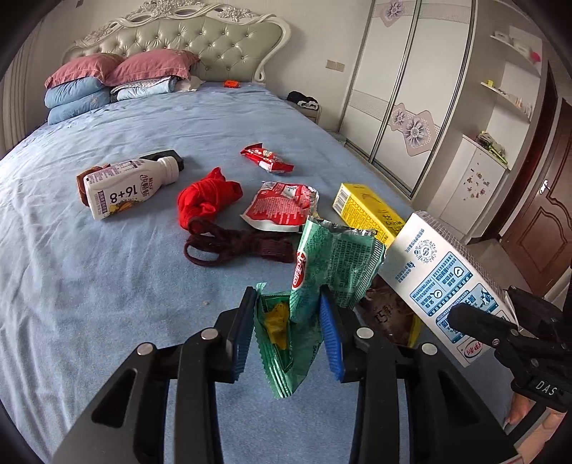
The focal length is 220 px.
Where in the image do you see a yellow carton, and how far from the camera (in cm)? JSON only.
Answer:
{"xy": [368, 211], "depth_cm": 23.1}

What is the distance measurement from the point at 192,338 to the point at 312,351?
6.3 cm

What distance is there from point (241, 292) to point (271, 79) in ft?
6.730

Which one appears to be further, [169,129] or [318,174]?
[169,129]

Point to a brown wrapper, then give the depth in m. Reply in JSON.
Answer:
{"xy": [386, 314], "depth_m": 0.155}

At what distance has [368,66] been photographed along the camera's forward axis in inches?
58.06

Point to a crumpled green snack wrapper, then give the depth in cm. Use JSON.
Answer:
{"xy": [333, 264], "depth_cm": 10.5}

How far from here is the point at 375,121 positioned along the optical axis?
1.589m

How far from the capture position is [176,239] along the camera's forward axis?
0.659 feet

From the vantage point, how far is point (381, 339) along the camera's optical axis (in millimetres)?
71

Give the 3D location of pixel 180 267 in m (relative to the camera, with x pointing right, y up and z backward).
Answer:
(-0.094, -0.025, -0.178)

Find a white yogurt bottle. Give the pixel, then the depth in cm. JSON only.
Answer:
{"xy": [125, 186], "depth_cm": 20.3}

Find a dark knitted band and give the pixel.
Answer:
(236, 246)

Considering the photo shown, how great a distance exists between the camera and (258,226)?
216 mm

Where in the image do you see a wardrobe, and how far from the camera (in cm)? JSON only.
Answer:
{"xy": [404, 89], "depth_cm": 122.5}

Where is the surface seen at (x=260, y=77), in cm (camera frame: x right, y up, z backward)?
(-22.2, 135.6, -147.3)

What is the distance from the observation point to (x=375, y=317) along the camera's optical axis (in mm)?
149

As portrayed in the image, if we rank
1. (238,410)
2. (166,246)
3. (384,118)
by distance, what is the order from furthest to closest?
(384,118)
(166,246)
(238,410)

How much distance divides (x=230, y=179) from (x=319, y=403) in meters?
0.291

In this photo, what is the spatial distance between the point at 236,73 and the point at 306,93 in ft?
2.367

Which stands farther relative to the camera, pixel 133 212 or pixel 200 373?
pixel 133 212

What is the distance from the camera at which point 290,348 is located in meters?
0.105

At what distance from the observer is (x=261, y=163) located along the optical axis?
34.2 centimetres
